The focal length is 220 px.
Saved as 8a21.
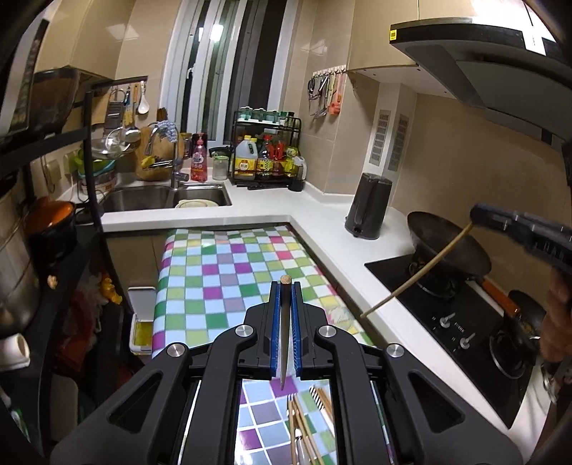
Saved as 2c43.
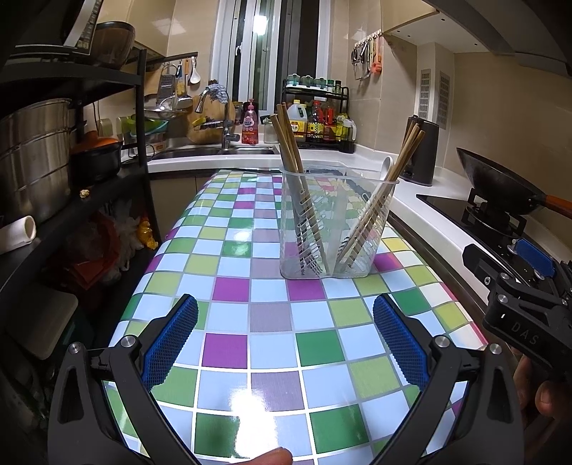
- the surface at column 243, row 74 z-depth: 1.185 metres.
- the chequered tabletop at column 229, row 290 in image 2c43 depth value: 0.283 metres.
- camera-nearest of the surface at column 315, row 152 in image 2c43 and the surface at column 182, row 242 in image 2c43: The surface at column 182, row 242 in image 2c43.
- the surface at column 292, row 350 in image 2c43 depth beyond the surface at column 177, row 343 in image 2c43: 0.129 metres.
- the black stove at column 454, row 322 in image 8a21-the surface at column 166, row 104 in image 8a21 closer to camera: The black stove at column 454, row 322 in image 8a21.
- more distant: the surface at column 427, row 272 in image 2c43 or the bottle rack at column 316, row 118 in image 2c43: The bottle rack at column 316, row 118 in image 2c43.
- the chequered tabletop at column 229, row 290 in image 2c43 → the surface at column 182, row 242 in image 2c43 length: 0.148 metres.
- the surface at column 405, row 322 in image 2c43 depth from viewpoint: 0.081 metres.
